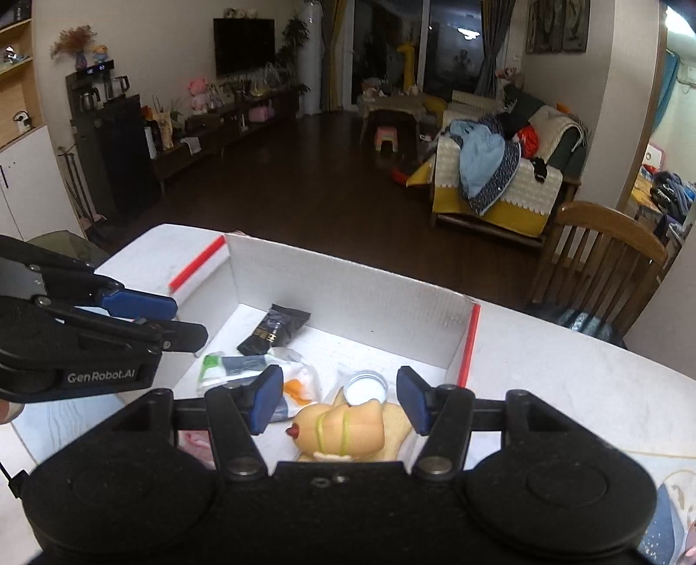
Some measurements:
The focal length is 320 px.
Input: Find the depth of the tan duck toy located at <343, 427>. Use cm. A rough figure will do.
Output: 23 centimeters
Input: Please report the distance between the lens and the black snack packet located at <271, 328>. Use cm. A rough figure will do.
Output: 35 centimeters
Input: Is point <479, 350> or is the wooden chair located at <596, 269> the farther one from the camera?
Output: the wooden chair located at <596, 269>
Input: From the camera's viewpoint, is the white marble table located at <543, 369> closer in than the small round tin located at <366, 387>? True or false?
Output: false
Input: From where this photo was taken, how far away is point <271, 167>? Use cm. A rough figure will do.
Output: 259 centimeters
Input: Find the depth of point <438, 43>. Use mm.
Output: 3217 millimeters
